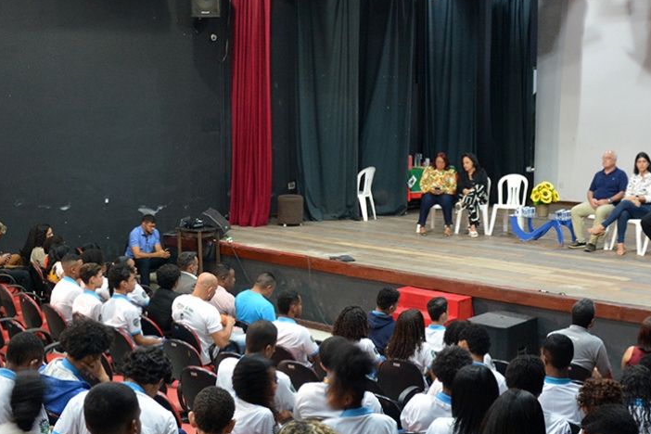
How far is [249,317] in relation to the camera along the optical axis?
6633 millimetres

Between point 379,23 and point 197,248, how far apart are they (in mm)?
4682

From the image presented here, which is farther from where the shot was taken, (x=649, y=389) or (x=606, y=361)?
(x=606, y=361)

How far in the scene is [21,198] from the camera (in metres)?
10.7

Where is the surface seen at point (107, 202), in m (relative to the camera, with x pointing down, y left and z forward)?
(-0.17, 2.59, 11.27)

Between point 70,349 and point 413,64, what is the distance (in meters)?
10.6

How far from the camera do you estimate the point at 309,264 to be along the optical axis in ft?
32.2

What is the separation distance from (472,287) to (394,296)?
7.80 ft

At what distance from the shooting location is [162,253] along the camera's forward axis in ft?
33.3

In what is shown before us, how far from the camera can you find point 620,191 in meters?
10.8

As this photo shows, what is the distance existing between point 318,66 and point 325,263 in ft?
12.2

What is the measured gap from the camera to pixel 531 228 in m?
11.6

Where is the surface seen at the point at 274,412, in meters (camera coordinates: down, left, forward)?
(0.87, 0.23, 4.22)

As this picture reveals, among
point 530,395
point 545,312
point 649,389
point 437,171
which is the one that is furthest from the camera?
point 437,171

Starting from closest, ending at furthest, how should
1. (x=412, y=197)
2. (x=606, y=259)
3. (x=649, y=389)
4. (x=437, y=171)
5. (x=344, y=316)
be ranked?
(x=649, y=389) < (x=344, y=316) < (x=606, y=259) < (x=437, y=171) < (x=412, y=197)

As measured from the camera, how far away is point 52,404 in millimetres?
4118

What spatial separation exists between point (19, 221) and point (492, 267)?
5.29 m

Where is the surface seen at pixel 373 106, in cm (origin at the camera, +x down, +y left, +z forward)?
(-152, -65, 1323)

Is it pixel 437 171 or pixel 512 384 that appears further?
pixel 437 171

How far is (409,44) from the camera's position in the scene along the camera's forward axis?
44.2ft

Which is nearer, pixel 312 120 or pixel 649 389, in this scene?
pixel 649 389

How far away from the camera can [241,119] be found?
12050mm

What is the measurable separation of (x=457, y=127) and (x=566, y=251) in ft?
14.9
